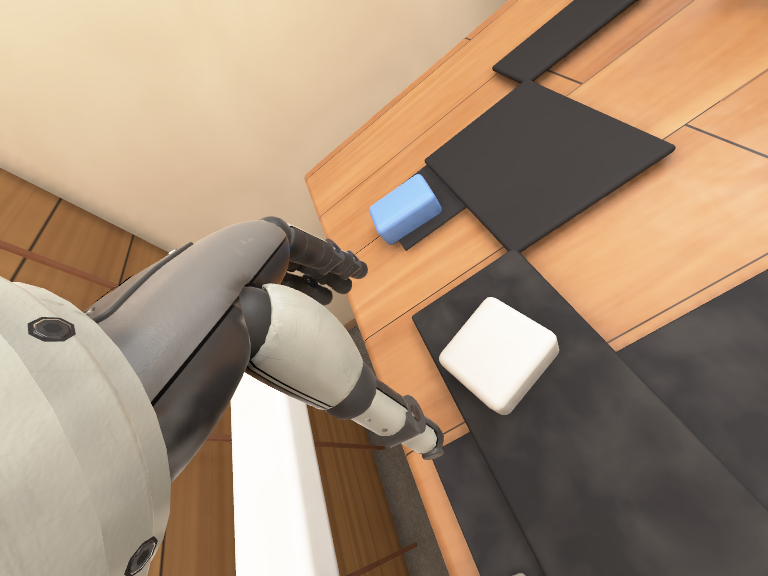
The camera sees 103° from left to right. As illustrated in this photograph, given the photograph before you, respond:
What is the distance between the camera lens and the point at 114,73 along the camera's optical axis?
555 mm

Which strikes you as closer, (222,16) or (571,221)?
(571,221)

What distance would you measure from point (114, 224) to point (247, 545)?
789 mm

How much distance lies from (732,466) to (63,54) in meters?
0.974

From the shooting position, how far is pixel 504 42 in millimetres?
515

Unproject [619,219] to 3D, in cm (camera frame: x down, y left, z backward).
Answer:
(-6.7, -23.1, -30.1)

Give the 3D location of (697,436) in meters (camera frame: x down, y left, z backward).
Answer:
(0.099, -0.209, -0.204)

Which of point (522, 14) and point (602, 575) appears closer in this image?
point (602, 575)

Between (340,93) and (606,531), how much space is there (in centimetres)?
82.4

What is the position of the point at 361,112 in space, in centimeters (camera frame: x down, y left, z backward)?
(-42.8, 5.5, -74.7)

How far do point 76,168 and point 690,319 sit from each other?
3.273ft

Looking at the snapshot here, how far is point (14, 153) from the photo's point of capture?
1.920 feet

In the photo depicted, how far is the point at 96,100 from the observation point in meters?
0.572

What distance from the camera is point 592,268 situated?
294mm

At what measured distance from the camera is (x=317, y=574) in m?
0.263

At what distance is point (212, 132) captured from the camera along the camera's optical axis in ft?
2.201

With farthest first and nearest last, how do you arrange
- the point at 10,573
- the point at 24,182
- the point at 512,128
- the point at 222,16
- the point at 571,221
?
the point at 24,182
the point at 222,16
the point at 512,128
the point at 571,221
the point at 10,573

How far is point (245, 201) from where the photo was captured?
0.806m

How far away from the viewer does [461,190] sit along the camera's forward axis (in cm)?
40.1

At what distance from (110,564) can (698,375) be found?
32.0cm

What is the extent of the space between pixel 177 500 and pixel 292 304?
2.126ft

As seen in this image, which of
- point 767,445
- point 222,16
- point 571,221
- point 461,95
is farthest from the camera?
point 222,16

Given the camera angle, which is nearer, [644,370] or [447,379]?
[644,370]
